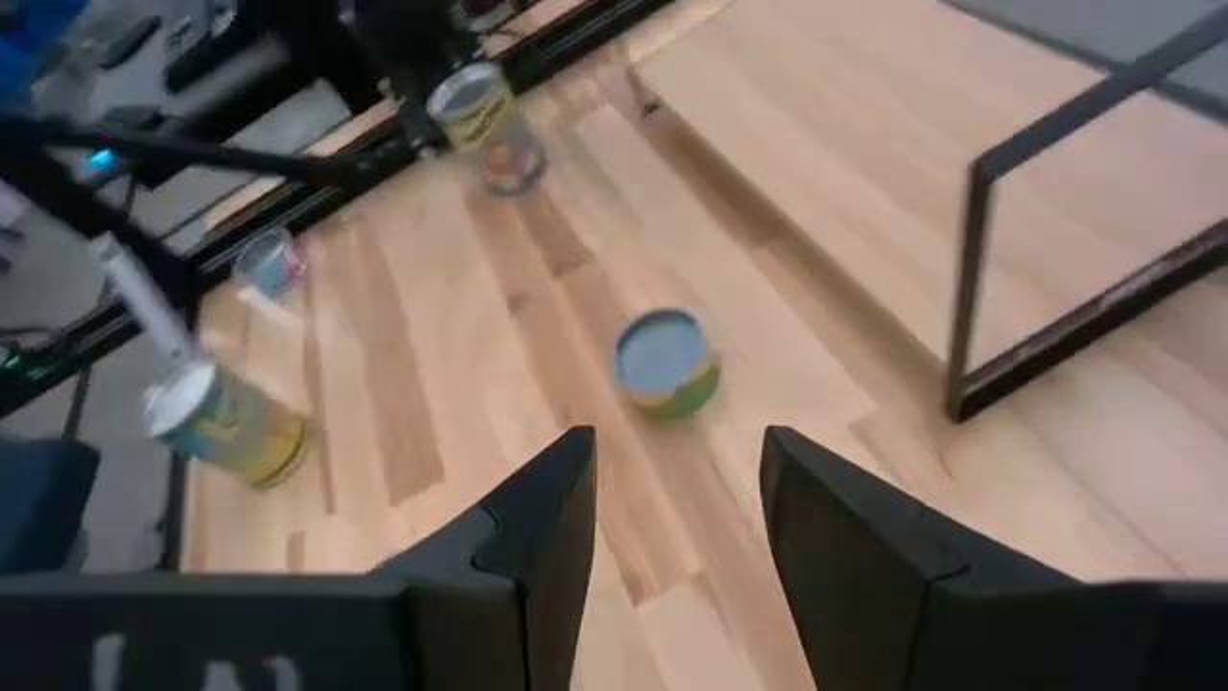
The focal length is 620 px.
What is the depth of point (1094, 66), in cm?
37.4
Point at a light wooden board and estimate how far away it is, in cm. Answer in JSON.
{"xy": [850, 116], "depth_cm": 42.0}
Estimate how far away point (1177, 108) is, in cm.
33.5
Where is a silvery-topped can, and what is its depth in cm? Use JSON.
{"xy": [471, 104], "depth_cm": 52.4}
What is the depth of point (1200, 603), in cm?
3.5
